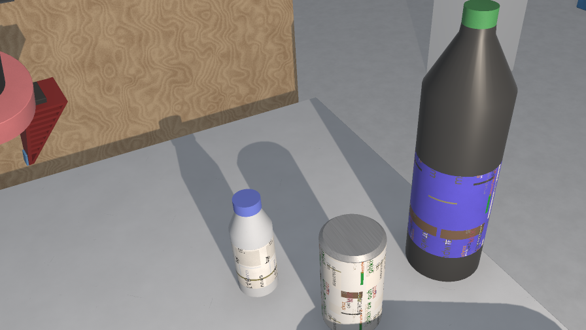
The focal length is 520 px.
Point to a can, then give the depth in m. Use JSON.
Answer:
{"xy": [352, 272], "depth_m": 0.490}

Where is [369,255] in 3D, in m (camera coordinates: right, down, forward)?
(0.071, 0.083, 0.484)

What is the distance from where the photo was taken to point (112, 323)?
587 millimetres

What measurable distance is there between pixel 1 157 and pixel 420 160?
2.324 ft

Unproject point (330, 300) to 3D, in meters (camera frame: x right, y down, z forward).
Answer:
(0.038, 0.137, 0.530)

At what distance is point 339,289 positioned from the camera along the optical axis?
1.672ft

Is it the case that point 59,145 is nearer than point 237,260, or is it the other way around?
point 237,260

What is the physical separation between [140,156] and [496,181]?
553mm

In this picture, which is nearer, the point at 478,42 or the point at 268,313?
the point at 478,42

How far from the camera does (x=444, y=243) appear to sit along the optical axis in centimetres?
57.2

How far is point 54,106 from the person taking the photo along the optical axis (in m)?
0.45

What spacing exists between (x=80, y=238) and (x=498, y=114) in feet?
1.78

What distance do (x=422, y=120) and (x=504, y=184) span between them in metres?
1.57

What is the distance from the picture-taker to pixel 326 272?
1.672 ft

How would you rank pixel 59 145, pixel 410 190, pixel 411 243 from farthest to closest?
pixel 59 145
pixel 410 190
pixel 411 243

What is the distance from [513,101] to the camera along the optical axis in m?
0.48

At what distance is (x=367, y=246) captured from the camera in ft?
1.61

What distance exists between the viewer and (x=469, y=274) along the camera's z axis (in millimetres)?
607

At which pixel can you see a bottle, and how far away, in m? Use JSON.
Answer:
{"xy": [252, 245], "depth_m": 0.554}
